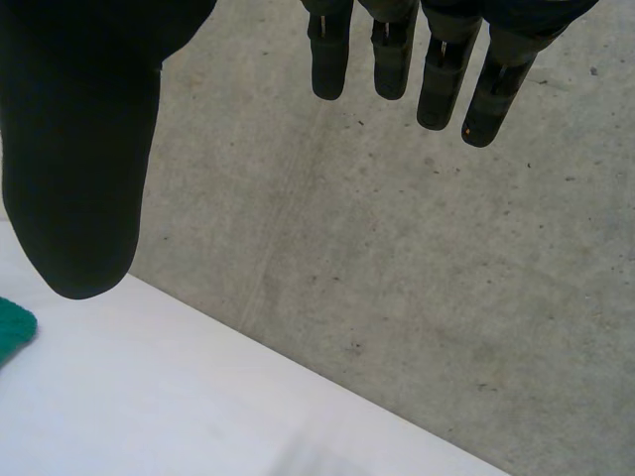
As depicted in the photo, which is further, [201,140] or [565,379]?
[201,140]

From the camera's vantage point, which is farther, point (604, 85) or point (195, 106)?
point (195, 106)

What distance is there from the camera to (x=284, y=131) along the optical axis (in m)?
0.688

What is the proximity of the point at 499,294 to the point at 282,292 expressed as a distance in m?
0.357

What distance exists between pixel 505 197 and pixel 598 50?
237mm

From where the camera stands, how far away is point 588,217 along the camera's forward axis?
55.6 centimetres

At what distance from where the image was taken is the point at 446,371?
0.622 m

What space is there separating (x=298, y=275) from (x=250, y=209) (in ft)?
0.484

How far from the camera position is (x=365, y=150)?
25.48 inches

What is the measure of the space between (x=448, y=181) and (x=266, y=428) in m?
0.443

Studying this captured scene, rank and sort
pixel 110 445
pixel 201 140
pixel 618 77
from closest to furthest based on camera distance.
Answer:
pixel 110 445, pixel 618 77, pixel 201 140

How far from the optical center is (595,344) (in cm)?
55.9

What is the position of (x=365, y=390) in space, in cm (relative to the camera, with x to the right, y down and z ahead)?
(8.8, 26.4, 66.2)

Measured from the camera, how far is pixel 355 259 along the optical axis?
25.96 inches

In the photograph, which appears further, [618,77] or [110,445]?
[618,77]

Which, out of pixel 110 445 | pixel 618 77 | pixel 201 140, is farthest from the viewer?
pixel 201 140

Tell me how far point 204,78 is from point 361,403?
2.110ft

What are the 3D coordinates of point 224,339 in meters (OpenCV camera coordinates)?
(-0.154, 0.181, 0.675)

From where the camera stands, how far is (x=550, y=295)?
0.574 meters

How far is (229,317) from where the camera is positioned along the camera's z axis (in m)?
0.734

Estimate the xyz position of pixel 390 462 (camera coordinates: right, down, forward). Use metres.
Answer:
(0.106, 0.315, 0.537)

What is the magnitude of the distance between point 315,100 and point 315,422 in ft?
1.674

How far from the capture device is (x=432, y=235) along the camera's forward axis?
62.1 cm
